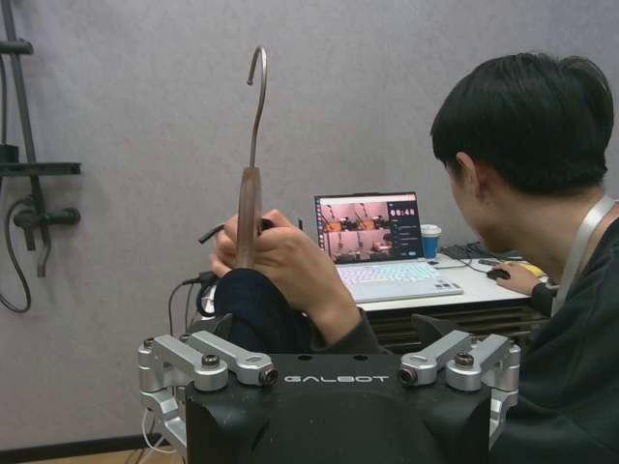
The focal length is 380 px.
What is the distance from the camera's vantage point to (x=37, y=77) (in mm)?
1228

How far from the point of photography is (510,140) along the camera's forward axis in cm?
44.9

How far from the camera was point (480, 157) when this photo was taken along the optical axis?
48.1 centimetres

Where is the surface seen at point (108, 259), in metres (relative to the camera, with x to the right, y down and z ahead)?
(-0.714, 0.092, 1.367)

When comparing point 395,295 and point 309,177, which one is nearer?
point 395,295

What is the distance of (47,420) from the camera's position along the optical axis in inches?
57.05

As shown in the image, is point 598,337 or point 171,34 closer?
point 598,337

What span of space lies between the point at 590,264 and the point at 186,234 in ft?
4.063

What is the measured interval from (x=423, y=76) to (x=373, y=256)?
0.703 m

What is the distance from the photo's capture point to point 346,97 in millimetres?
1367

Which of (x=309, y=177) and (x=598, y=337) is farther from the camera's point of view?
(x=309, y=177)

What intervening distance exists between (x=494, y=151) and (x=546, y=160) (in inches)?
2.28

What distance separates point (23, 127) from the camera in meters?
1.196

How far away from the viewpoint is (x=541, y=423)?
1.129 ft

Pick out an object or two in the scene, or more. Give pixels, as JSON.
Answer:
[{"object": "wooden hanger", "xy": [249, 216]}, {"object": "metal hook", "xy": [263, 77]}]

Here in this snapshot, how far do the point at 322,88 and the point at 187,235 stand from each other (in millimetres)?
723

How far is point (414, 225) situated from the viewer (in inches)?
50.33

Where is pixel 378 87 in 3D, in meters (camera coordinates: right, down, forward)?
(0.266, -0.536, 1.375)
